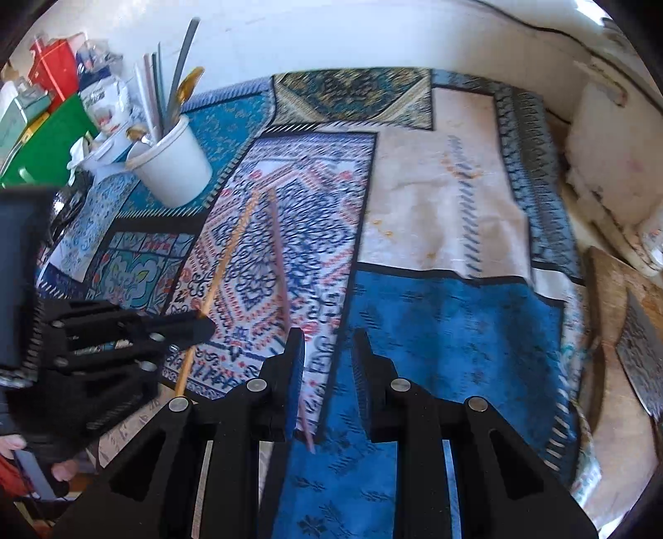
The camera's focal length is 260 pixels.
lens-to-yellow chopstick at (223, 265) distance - 22.4 cm
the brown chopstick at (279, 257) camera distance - 21.6 cm
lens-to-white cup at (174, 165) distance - 23.3 cm
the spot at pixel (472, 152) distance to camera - 24.9 cm
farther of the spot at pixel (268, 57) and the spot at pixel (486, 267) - the spot at pixel (268, 57)
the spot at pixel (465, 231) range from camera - 20.1 cm
